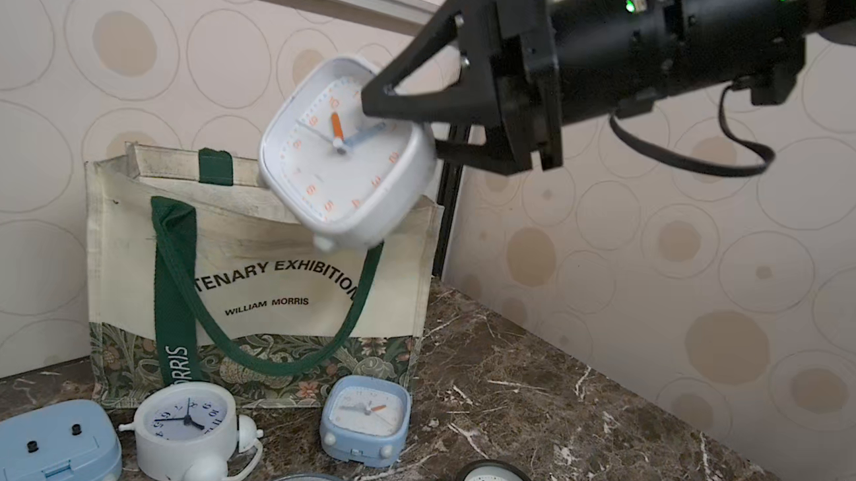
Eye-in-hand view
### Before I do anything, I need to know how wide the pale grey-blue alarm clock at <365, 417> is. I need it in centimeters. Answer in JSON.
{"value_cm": 9.1}

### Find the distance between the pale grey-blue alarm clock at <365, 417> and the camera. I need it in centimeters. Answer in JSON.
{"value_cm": 47.2}

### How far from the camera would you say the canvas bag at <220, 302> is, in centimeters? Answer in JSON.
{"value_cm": 41.2}

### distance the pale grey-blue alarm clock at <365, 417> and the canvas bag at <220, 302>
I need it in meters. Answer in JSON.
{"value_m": 0.182}

